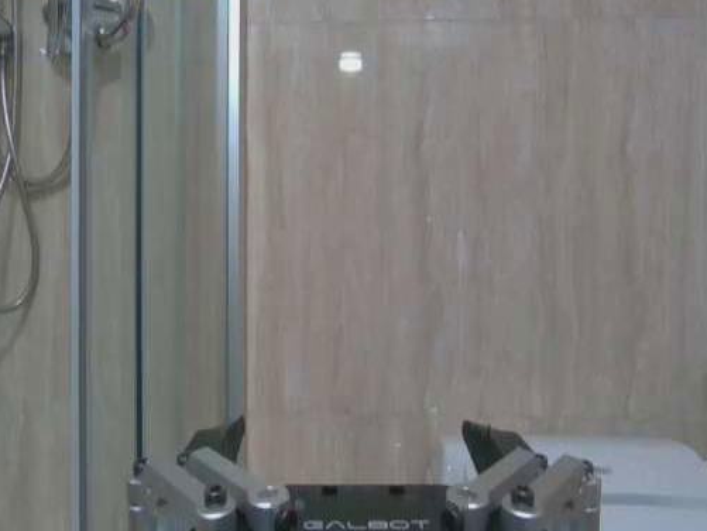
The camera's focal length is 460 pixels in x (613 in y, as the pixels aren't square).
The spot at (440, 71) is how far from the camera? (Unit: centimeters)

93.1 cm

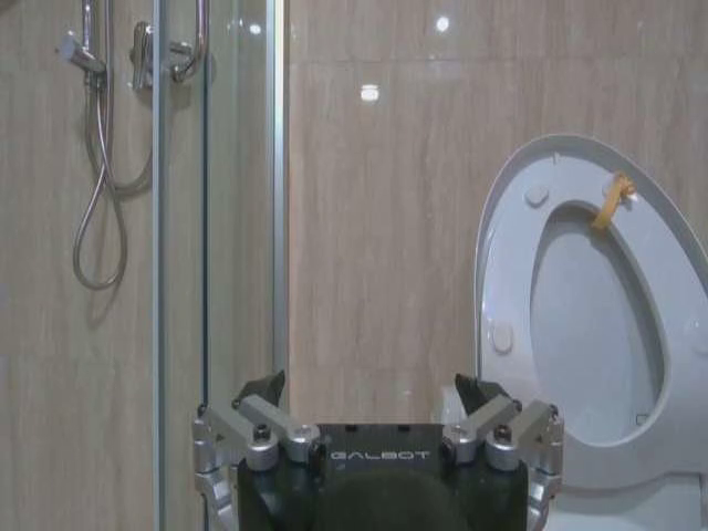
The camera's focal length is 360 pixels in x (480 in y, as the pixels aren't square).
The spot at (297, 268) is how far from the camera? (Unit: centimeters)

93.3 cm

